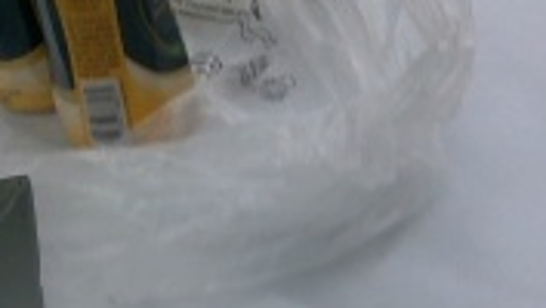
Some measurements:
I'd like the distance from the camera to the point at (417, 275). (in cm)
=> 23.5 centimetres, roughly.
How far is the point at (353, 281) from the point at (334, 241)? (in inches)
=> Roughly 0.8 inches.
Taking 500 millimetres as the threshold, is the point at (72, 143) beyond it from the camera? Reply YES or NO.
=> NO
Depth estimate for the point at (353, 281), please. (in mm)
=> Estimated at 235 millimetres.
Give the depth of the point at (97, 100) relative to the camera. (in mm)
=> Maybe 261 millimetres.
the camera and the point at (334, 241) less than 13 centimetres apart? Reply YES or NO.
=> NO
